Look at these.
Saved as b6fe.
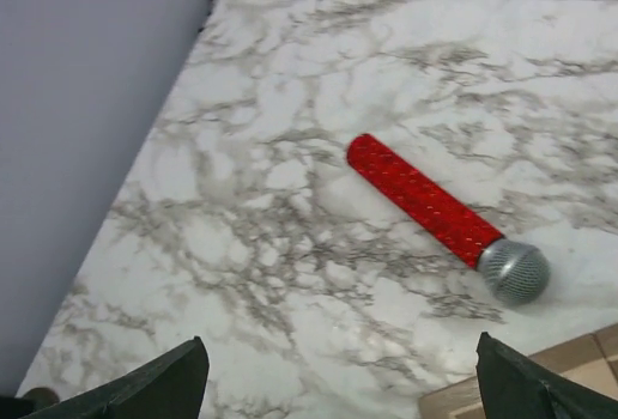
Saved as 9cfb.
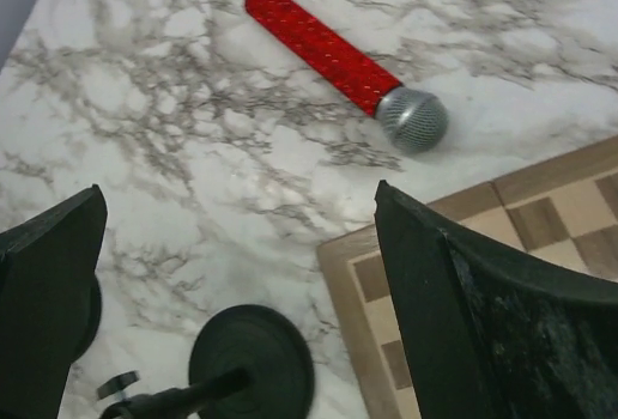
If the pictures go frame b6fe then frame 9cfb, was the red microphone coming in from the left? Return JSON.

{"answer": "no"}

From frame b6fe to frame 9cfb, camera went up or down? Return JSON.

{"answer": "down"}

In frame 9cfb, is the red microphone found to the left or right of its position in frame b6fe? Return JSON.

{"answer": "left"}

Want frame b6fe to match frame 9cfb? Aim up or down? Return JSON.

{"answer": "down"}

